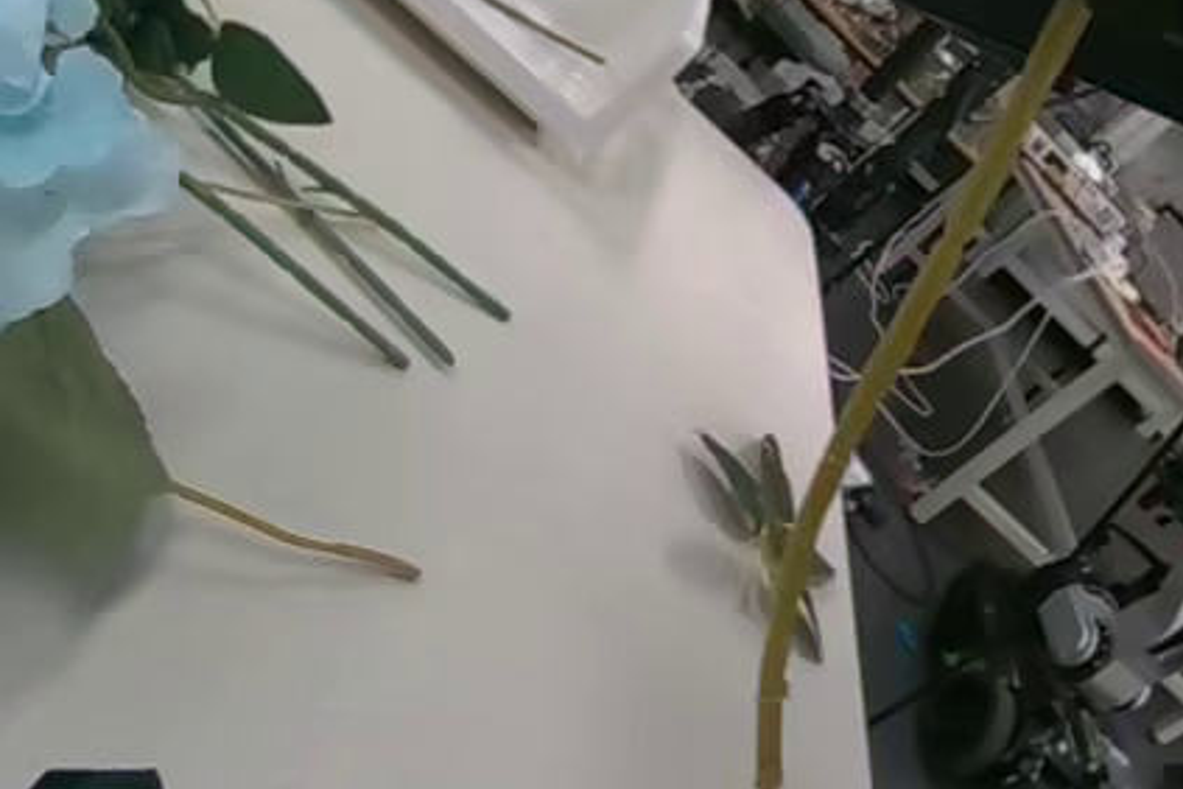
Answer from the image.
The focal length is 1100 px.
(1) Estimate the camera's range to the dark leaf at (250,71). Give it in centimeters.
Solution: 43.5 cm.
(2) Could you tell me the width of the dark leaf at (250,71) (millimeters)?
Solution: 27 mm.
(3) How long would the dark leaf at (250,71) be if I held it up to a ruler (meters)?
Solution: 0.048 m.
